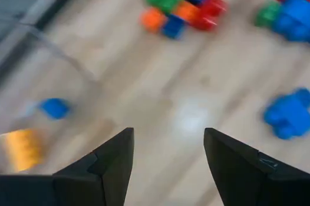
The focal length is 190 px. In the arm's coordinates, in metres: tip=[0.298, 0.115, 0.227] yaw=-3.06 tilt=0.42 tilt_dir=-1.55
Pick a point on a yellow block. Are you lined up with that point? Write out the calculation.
Yellow block: pixel (22, 148)
Spot straight below the gripper: (155, 121)
Error right in the image ≈ -0.218 m
Error up in the image ≈ -0.040 m
Image right, in the arm's axes = (cos(yaw), sin(yaw)) = (cos(-3.06), sin(-3.06)) = (-0.997, -0.082)
Image up, in the arm's axes = (-sin(yaw), cos(yaw)) = (0.082, -0.997)
Move = error right × image right + error up × image up = -0.218 × (-0.997, -0.082) + (-0.040) × (0.082, -0.997) = (0.214, 0.058) m
New position = tip + move = (0.298, 0.115) + (0.214, 0.058) = (0.512, 0.173) m
Length of the move = √(0.214² + 0.058²) = 0.222 m
Lined up (within 0.02 m)? 0.222 ≥ 0.02, so no
